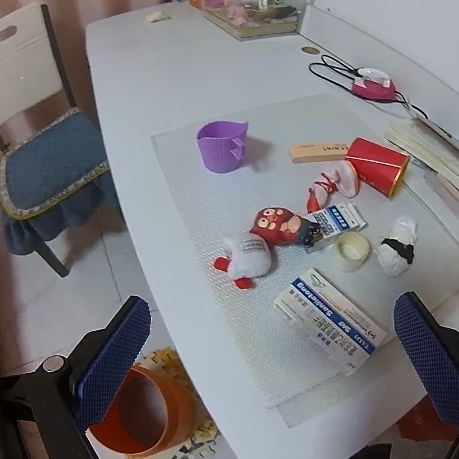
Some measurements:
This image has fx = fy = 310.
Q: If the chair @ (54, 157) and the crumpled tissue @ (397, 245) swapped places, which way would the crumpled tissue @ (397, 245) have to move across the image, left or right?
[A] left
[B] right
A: A
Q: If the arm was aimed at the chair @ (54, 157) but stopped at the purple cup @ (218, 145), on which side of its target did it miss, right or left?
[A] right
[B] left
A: A
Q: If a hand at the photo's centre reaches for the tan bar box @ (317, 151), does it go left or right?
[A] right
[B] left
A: A
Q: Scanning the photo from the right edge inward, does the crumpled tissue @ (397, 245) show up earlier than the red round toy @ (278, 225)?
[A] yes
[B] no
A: A
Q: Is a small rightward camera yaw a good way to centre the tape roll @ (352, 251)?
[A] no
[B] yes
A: B
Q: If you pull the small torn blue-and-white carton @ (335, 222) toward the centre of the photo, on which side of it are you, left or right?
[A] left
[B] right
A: A
